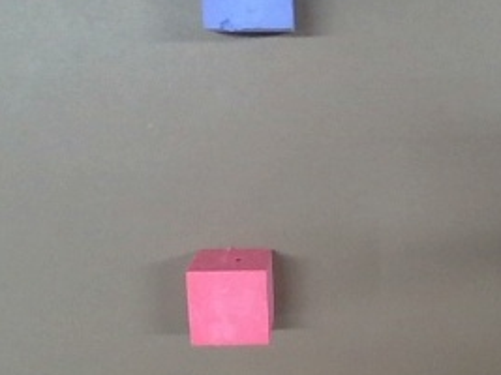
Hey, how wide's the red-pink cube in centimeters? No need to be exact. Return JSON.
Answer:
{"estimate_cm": 6}
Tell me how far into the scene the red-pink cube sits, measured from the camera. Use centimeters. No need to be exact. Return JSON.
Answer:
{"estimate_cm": 54}
